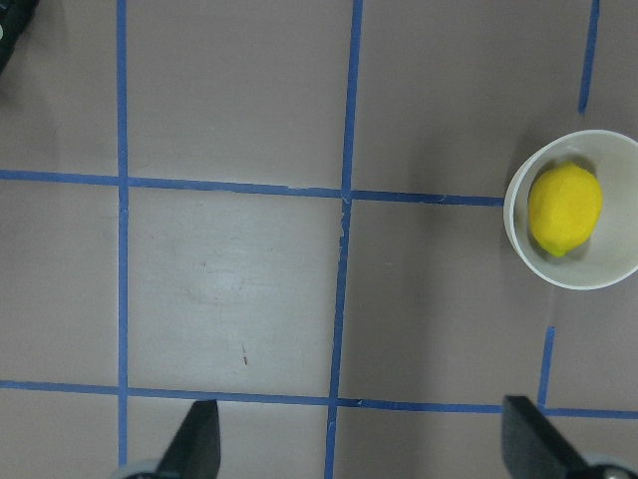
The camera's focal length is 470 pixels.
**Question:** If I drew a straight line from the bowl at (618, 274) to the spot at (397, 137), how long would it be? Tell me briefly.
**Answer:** Looks like 26.4 cm.

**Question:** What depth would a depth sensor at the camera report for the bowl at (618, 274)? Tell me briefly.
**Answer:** 47.0 cm, roughly.

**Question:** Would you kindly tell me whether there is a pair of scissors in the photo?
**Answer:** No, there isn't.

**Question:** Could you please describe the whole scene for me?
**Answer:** A pale surface is marked with a grid of blue lines. On the right sits a white bowl with a yellow object inside it. Dark gripper fingers show at the bottom edge, and part of a dark object is visible in the top left corner.

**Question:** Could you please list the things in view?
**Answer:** White bowl, yellow object, blue grid lines, dark gripper fingers, dark object in the corner.

